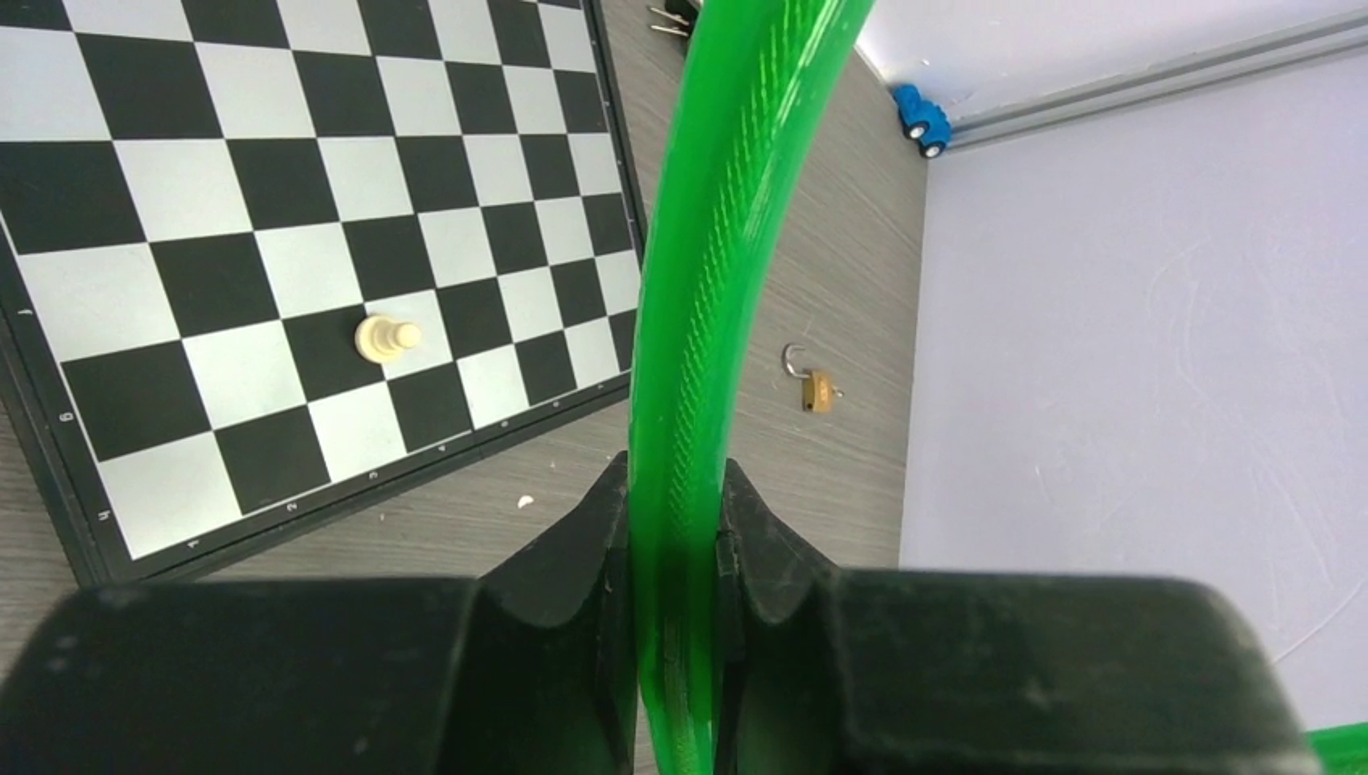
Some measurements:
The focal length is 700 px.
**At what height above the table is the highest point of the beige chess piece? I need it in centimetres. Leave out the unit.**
5.1

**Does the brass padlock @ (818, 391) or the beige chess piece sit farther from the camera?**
brass padlock

